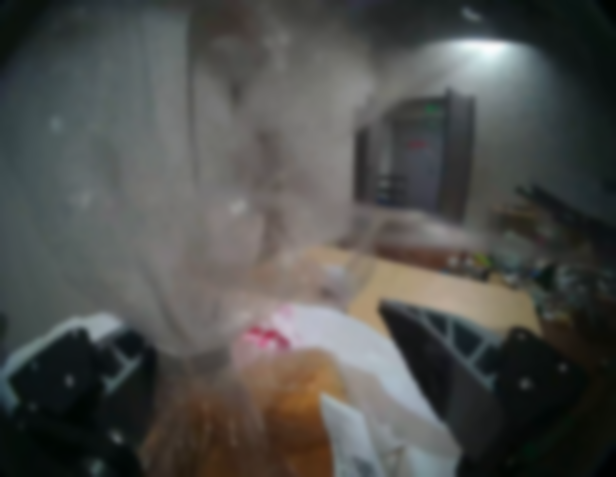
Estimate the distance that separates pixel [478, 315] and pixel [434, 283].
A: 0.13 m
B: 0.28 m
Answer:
A
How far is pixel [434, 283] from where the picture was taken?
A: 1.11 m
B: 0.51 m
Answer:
B
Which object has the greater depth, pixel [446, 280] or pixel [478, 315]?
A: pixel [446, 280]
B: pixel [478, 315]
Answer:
A
